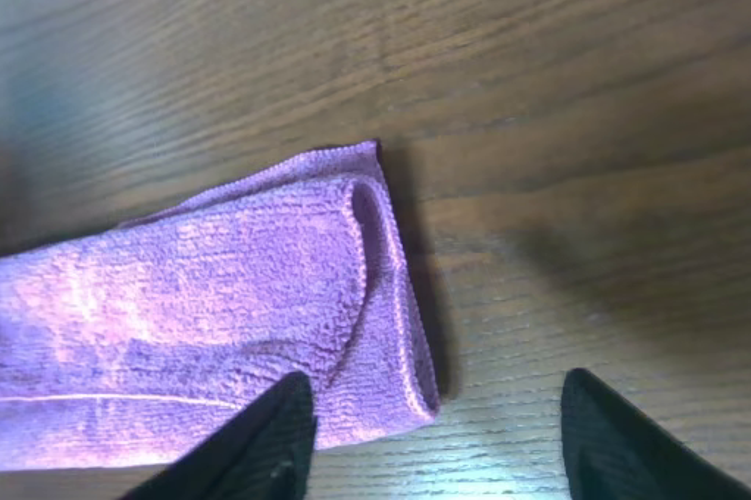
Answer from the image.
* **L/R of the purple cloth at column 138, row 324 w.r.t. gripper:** Left.
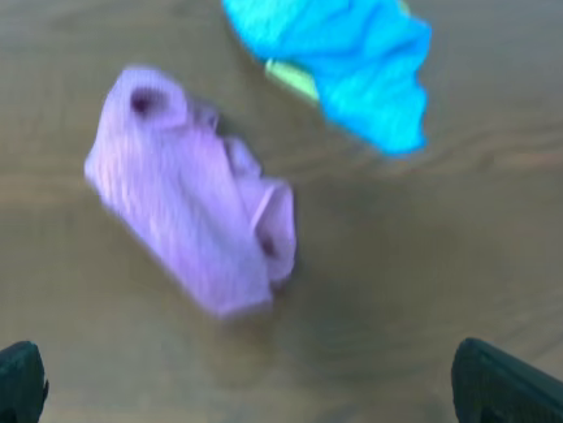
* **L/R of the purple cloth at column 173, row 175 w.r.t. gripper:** Left.
